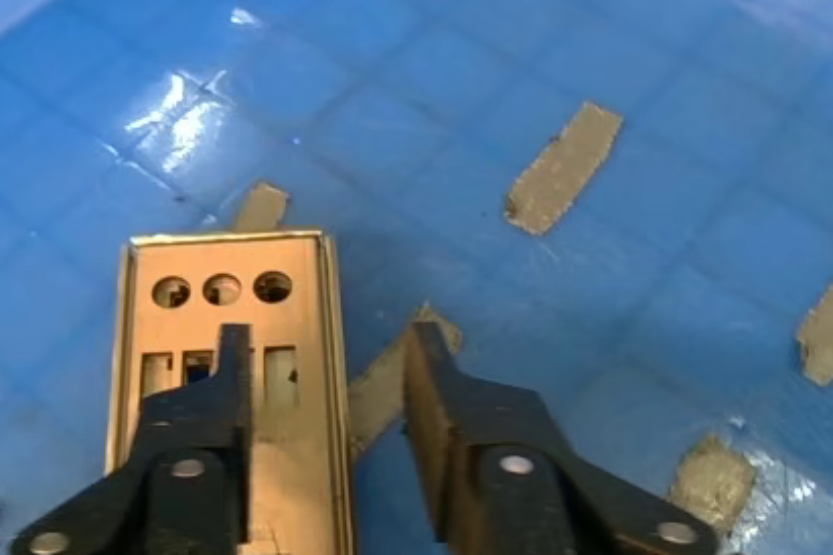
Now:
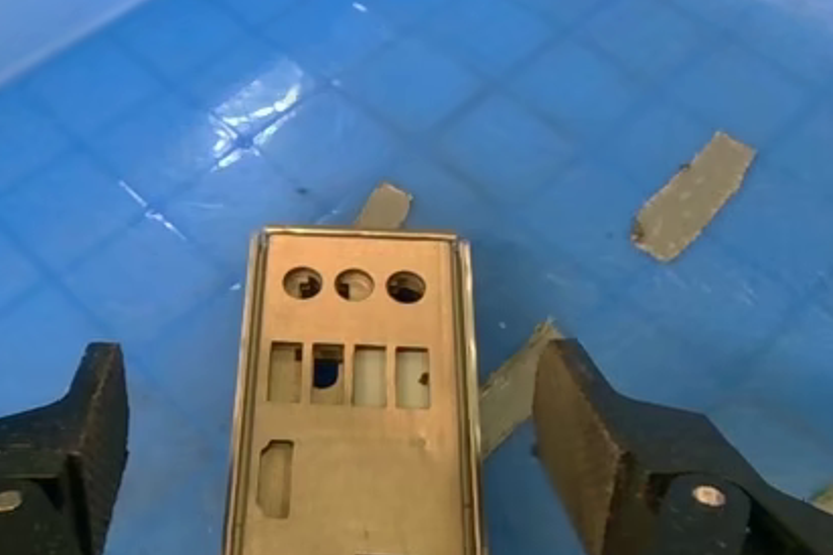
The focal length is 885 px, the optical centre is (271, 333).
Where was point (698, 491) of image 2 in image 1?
[506, 461]
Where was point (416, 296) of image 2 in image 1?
[284, 294]
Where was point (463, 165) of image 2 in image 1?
[338, 158]
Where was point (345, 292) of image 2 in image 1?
[214, 297]
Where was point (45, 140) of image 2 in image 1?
out of view
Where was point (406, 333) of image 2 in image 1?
[274, 332]
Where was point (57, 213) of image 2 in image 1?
out of view
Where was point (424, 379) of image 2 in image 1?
[293, 376]
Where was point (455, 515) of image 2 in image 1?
[329, 509]
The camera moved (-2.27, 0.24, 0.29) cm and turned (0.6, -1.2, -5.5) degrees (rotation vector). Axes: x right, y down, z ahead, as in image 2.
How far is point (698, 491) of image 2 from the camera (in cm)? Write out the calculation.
Match in image 1: (506, 461)
Lens distortion: small
Without the rotation = (506, 461) rotated by (-0.6, 1.2, 5.5) degrees = (512, 494)
Disparity in x = 512 − 698 = -186 px
Pixels from centre = 512 − 271 = 241 px
Depth = (focal length × move right − pixels from centre × move ahead) / disparity = (885 × (-2.27) − 241 × 0.29) / (-186) = (-2008.95 − 69.89) / (-186) = -2078.84 / (-186) = 11.2 cm
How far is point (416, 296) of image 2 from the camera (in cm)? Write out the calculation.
Match in image 1: (284, 294)
Lens distortion: small
Without the rotation = (284, 294) rotated by (-0.6, 1.2, 5.5) degrees = (306, 306)
Disparity in x = 306 − 416 = -110 px
Pixels from centre = 306 − 271 = 35 px
Depth = (focal length × move right − pixels from centre × move ahead) / disparity = (885 × (-2.27) − 35 × 0.29) / (-110) = (-2008.95 − 10.15) / (-110) = -2019.1 / (-110) = 18.4 cm
